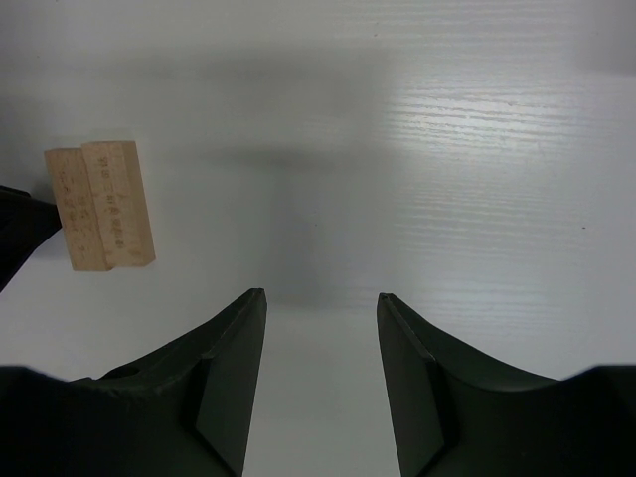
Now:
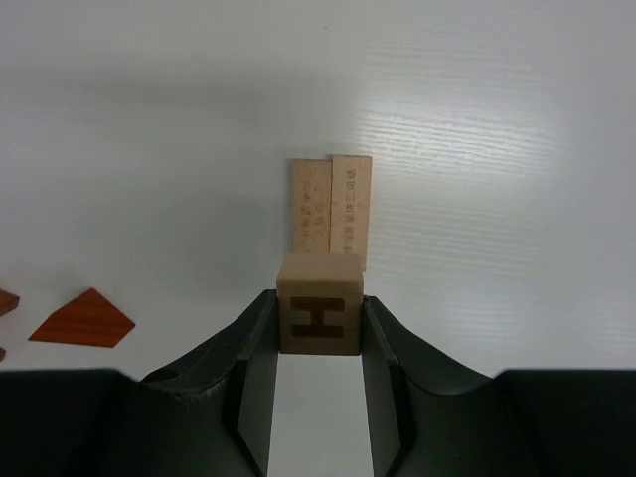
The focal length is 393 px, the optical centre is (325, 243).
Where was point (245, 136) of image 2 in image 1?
[6, 128]
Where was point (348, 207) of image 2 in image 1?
[109, 198]
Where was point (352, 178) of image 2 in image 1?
[105, 166]
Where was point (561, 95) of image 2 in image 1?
[327, 54]
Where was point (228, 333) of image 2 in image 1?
on the gripper
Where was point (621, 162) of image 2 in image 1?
[415, 128]
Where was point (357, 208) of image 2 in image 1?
[118, 198]
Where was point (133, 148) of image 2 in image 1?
out of view
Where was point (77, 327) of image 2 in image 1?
out of view
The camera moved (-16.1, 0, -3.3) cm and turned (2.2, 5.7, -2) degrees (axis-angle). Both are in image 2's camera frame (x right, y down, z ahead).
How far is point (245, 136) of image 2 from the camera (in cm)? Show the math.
Same point in image 1: (6, 128)
Lens distortion: small
Corrected for the turn = (6, 128) rotated by (-2.2, -5.7, 2) degrees = (-56, 122)
Parallax in x = -56 - 245 = -301 px
Pixels from centre = -56 - 325 = -381 px
Depth = (focal length × move right - pixels from centre × move ahead) / parallax = (393 × (-16.1) - (-381) × (-3.3)) / (-301) = (-6327.3 - 1257.3) / (-301) = -7584.6 / (-301) = 25.2 cm
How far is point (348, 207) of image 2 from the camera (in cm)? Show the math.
Same point in image 1: (109, 198)
Lens distortion: small
Corrected for the turn = (109, 198) rotated by (-2.2, -5.7, 2) degrees = (58, 202)
Parallax in x = 58 - 348 = -290 px
Pixels from centre = 58 - 325 = -267 px
Depth = (focal length × move right - pixels from centre × move ahead) / parallax = (393 × (-16.1) - (-267) × (-3.3)) / (-290) = (-6327.3 - 881.1) / (-290) = -7208.4 / (-290) = 24.9 cm
